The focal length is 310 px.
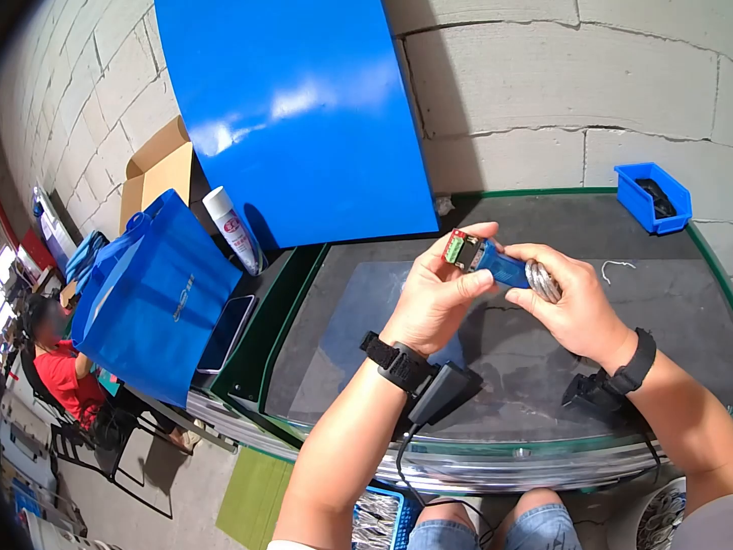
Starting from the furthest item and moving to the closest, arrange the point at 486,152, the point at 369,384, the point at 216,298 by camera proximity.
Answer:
the point at 216,298, the point at 486,152, the point at 369,384

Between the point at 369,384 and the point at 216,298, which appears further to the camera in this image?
the point at 216,298

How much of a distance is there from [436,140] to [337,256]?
0.939 ft

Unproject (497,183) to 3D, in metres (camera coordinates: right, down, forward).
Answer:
(0.250, -0.183, 0.550)

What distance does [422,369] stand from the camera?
27.3 cm

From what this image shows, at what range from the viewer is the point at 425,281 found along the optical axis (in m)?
0.270

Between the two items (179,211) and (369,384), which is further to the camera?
(179,211)

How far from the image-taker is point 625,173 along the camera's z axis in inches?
15.49

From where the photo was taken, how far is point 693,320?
22.2 cm

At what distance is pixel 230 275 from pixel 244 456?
4.009 feet

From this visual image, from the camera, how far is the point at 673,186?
322 millimetres

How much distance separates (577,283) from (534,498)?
547 millimetres

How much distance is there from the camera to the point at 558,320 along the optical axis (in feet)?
0.716

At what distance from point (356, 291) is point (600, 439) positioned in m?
0.395

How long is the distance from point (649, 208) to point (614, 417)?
0.352 meters

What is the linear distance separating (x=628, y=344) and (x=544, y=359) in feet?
0.394

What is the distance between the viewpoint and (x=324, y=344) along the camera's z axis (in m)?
0.433

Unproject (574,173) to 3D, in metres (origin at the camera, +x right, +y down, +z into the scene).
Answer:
(0.384, -0.199, 0.468)

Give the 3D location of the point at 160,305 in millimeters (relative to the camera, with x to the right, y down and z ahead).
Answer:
(-350, 47, 435)

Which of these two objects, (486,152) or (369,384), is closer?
(369,384)

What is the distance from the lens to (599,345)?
198mm

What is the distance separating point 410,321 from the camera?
0.263 metres

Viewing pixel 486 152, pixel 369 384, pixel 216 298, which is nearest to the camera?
pixel 369 384
